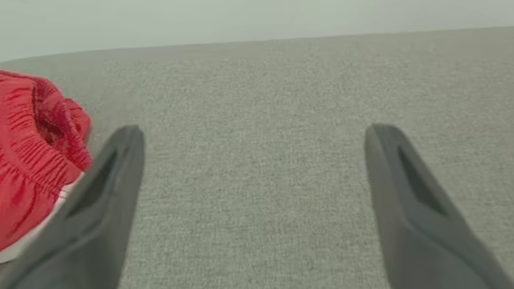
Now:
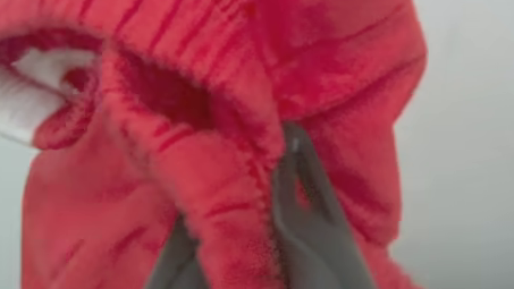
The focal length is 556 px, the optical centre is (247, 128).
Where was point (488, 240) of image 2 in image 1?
[331, 9]
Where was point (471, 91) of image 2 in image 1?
out of view
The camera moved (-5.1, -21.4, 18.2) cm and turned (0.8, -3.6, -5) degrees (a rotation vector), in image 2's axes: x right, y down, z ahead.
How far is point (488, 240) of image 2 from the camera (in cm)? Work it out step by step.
Match in image 1: (331, 9)
Lens distortion: small
With the camera's turn undone = (331, 9) rotated by (-0.8, 3.6, 5) degrees = (377, 25)
Shift in y = 25 - 240 = -215 px
Pixels from centre = 25 - 128 = -103 px
Depth = (focal length * move down - pixels from centre * move ahead) / shift = (556 * (-21.4) - (-103) * 18.2) / (-215) = (-11898.4 - (-1874.6)) / (-215) = -10023.8 / (-215) = 46.6 cm
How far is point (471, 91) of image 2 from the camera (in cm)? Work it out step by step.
Match in image 1: out of view, so can't triangulate
Depth: about 40.0 cm
